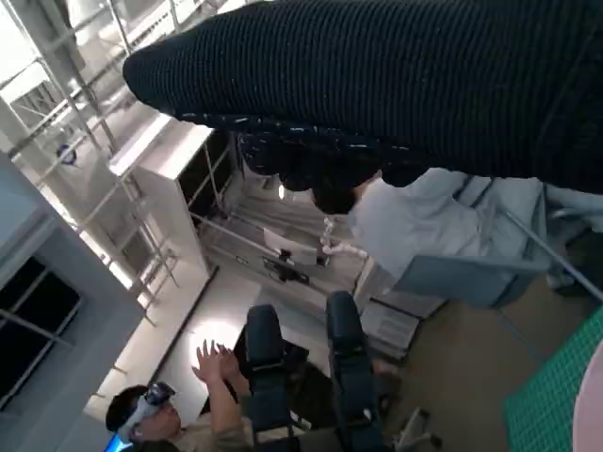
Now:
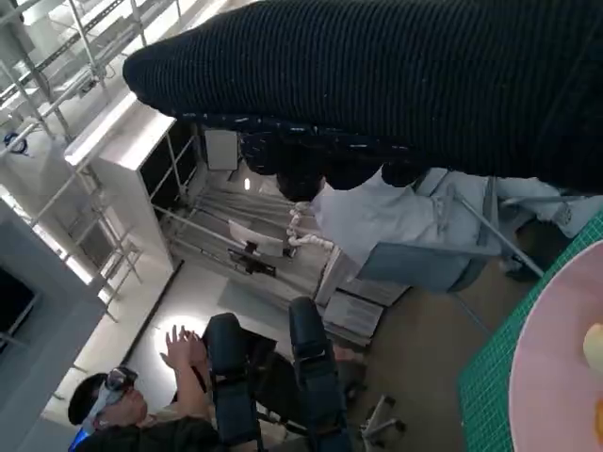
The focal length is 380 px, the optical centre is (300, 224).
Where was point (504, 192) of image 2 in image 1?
[556, 204]
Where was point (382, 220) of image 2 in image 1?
[421, 232]
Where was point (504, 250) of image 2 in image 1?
[553, 265]
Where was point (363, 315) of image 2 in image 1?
[398, 327]
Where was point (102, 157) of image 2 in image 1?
[143, 167]
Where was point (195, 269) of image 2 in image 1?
[230, 276]
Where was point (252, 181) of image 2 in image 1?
[287, 189]
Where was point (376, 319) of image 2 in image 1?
[411, 331]
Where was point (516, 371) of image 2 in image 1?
[583, 412]
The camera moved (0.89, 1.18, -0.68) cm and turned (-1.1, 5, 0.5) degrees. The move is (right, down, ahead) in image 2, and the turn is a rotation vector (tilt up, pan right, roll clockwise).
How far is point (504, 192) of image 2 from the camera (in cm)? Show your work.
Match in image 1: (556, 204)
Lens distortion: small
With the camera's turn undone = (556, 204) rotated by (1.1, -5, -0.5) degrees = (510, 196)
Disparity in x = 510 - 504 = 6 px, too small to triangulate
Estimated depth: about 144.2 cm
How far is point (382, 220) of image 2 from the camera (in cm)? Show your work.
Match in image 1: (421, 232)
Lens distortion: small
With the camera's turn undone = (421, 232) rotated by (1.1, -5, -0.5) degrees = (385, 224)
Disparity in y = 224 - 220 = 4 px, too small to triangulate
Estimated depth: about 133.3 cm
